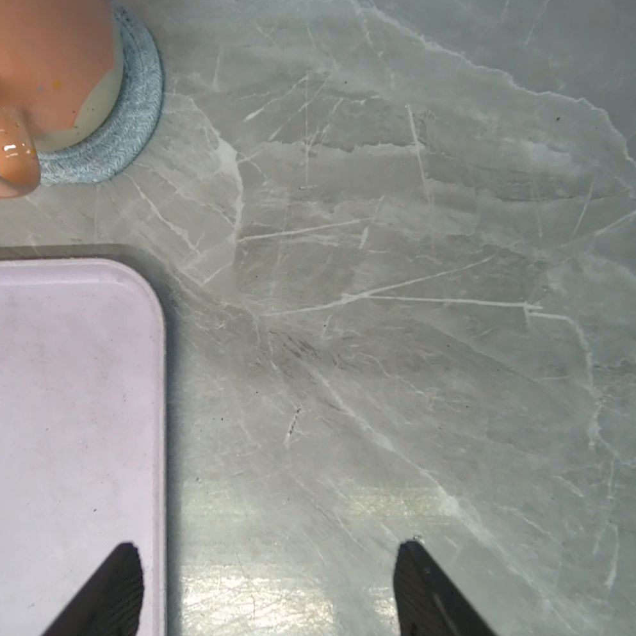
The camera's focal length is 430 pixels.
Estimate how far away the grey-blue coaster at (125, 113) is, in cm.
22.1
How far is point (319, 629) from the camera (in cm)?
20.6
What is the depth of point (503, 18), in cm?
23.1
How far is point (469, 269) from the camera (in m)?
0.219
